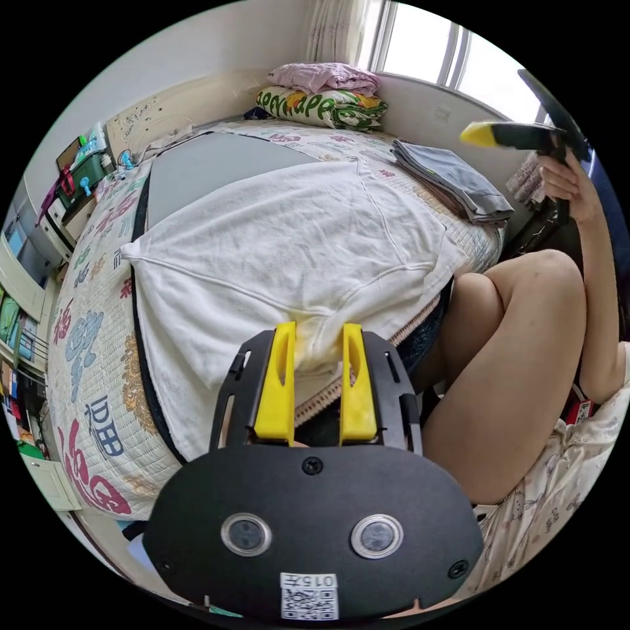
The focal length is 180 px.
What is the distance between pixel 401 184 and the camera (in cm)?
51.6

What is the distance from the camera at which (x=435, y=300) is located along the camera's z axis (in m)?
0.323

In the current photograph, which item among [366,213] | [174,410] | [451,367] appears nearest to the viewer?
[174,410]

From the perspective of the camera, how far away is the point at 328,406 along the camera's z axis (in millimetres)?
224

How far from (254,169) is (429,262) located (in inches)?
21.75

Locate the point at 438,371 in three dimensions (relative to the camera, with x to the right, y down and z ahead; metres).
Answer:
(0.334, 0.138, 0.439)

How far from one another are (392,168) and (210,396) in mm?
951

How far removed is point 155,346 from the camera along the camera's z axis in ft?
0.662

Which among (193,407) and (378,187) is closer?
(193,407)

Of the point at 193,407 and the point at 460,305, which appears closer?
the point at 193,407

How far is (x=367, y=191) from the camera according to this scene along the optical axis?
13.77 inches

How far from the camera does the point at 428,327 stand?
1.037ft

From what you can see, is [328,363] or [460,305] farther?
[460,305]

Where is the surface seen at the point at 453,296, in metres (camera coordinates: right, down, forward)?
(0.313, -0.058, 0.361)

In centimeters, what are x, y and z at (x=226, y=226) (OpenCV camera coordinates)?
(-16.5, -17.0, 27.9)

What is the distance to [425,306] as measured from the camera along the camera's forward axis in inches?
12.36

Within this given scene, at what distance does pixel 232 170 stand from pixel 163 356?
23.17 inches

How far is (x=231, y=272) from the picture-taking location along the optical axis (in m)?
0.247

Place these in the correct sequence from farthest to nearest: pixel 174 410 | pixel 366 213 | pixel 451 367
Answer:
pixel 451 367, pixel 366 213, pixel 174 410

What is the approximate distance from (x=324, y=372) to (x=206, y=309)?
0.176 metres

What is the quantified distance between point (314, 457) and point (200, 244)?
34.6 cm

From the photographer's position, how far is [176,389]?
18.7cm

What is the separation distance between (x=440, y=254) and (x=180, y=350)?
20.46 inches
